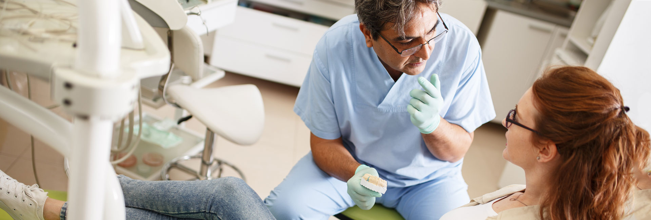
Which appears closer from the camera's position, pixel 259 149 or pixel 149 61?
pixel 149 61

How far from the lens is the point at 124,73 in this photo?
0.47 meters

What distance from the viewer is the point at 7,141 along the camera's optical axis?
187 centimetres

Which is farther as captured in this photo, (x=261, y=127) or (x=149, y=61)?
(x=261, y=127)

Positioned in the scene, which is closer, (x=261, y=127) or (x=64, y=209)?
(x=64, y=209)

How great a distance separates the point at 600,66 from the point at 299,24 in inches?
61.5

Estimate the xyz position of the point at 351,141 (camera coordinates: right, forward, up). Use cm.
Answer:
(8, 138, -10)

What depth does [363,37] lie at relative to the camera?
1.28m

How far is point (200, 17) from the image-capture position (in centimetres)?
152

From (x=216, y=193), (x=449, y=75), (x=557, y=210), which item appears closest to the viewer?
(x=557, y=210)

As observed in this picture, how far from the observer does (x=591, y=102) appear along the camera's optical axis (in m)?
0.82

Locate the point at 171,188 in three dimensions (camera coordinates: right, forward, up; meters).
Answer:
(-0.36, 1.05, -0.18)

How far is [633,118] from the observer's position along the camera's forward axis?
165 centimetres

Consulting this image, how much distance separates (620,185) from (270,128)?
185cm

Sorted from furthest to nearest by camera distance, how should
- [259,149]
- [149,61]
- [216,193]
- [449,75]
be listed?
1. [259,149]
2. [449,75]
3. [216,193]
4. [149,61]

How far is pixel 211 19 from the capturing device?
65.0 inches

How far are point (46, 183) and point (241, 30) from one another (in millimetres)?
1360

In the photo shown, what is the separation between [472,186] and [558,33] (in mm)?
1069

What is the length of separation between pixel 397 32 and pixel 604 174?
0.53 meters

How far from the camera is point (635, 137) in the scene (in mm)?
847

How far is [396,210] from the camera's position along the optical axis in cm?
134

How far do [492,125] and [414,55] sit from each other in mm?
2131

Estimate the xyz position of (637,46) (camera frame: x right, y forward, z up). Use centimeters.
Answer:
(114, 164, 23)
